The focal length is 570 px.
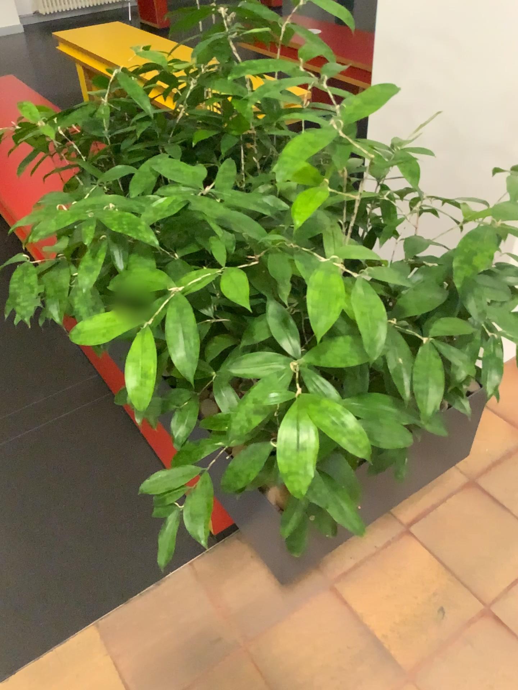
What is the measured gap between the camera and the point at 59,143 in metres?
1.22

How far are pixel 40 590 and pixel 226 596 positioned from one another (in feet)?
1.48

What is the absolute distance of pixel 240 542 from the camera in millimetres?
1453

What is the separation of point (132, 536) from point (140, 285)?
924mm

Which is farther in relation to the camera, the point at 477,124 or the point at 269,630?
the point at 477,124

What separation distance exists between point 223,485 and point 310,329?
255 millimetres

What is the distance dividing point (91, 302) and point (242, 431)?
0.36 meters

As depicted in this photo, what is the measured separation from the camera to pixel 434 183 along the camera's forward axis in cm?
160

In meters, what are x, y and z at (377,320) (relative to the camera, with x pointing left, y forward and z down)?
(-0.13, 0.64, -0.02)

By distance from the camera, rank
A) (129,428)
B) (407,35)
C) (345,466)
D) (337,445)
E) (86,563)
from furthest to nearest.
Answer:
(129,428)
(407,35)
(86,563)
(345,466)
(337,445)

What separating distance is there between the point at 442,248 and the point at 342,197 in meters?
0.68

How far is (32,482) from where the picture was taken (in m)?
1.61

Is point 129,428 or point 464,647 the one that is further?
point 129,428

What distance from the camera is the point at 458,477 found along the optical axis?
62.1 inches

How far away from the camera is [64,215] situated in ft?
2.58

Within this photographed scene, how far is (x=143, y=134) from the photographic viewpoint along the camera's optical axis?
4.10 ft

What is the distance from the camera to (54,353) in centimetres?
204

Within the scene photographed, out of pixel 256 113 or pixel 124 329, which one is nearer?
pixel 124 329

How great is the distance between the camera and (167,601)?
4.37ft

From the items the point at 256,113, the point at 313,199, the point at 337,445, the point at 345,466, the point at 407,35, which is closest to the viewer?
the point at 337,445

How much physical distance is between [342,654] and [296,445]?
86 cm

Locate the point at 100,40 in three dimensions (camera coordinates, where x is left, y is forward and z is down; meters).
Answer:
(1.04, 3.74, -1.95)

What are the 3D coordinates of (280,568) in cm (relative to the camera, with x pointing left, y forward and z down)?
(-4, 103, 42)
